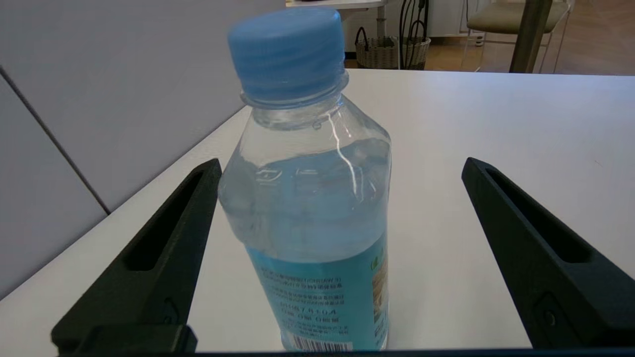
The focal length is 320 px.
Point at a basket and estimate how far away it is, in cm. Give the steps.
Location: (378, 56)
Endpoints: (355, 47), (397, 48)
Size in the image = √((397 − 355)² + (48 − 47)²) = 42 px
Real size ≈ 24.3 cm
Depth = focal length × real size ÷ size in the image = 320 × 24.3 ÷ 42 = 185.1 cm
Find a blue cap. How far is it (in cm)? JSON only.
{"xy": [287, 42], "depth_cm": 7.9}
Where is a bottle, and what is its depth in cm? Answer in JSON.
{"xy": [303, 186], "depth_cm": 9.6}
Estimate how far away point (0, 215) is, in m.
0.239
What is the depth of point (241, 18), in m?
0.435
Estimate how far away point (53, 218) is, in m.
0.270
